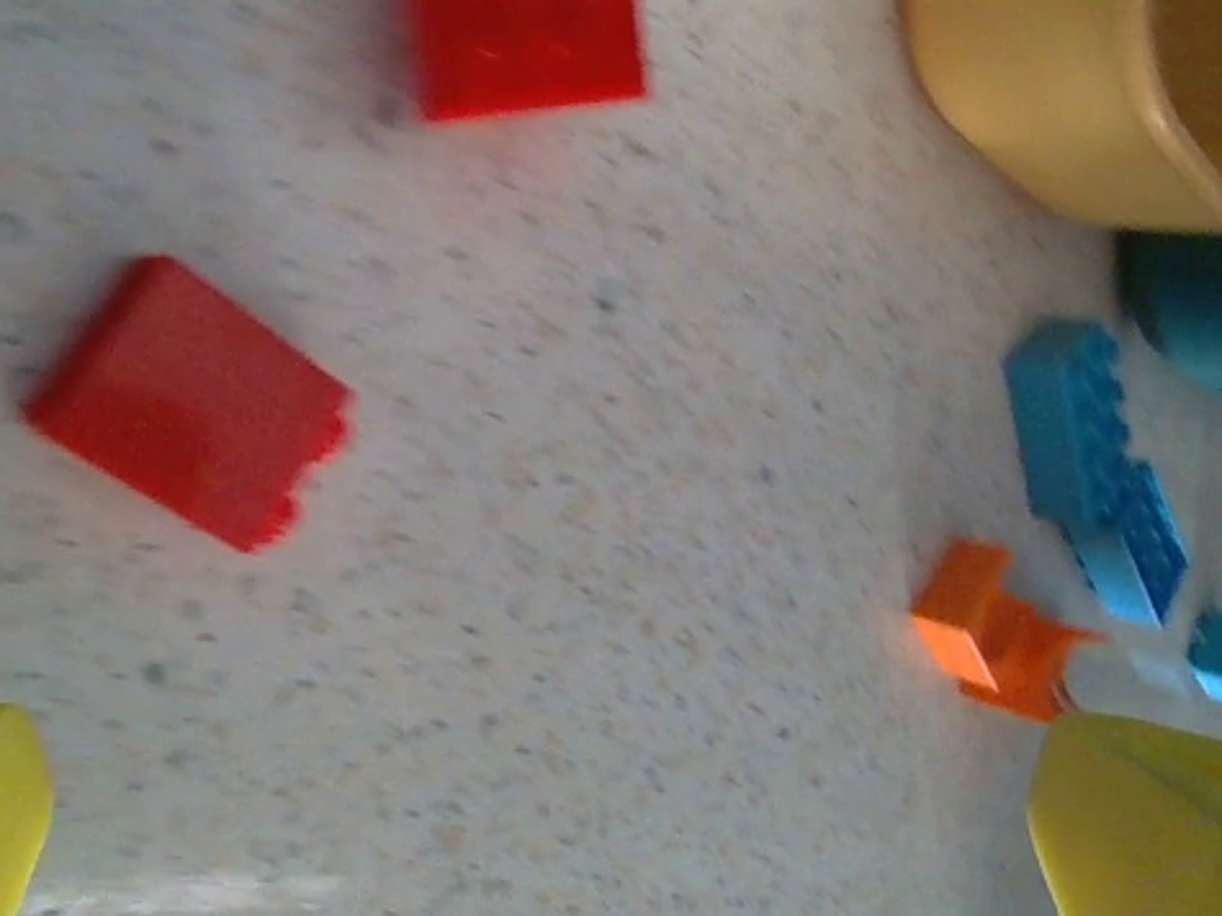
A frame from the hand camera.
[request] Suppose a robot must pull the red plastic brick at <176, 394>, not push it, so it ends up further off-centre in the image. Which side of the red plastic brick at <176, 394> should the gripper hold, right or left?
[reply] Left
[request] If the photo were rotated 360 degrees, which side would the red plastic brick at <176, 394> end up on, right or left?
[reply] Left
